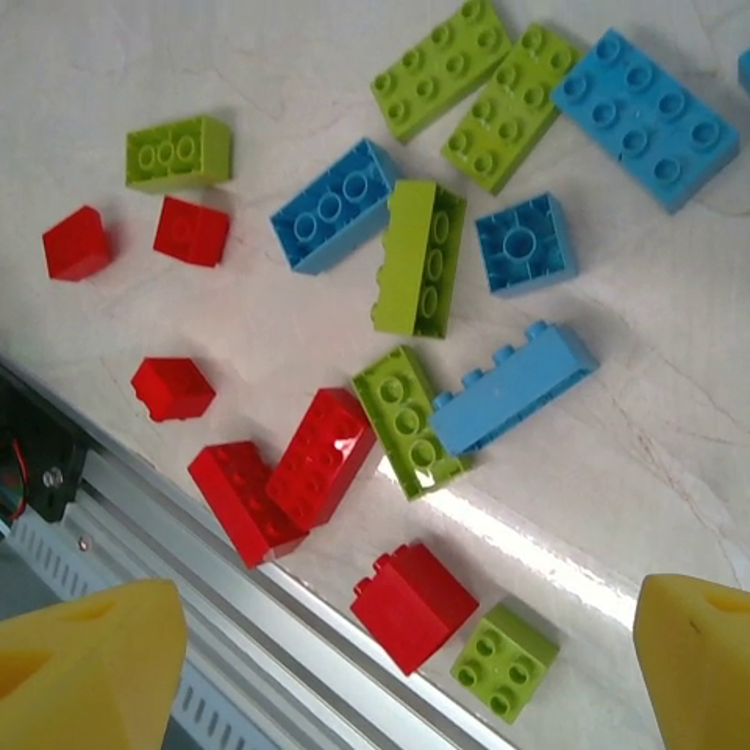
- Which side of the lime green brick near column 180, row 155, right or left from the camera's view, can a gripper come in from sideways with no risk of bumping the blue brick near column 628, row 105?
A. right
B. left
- B
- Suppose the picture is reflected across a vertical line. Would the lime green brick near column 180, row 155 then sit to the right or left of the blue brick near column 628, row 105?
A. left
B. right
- B
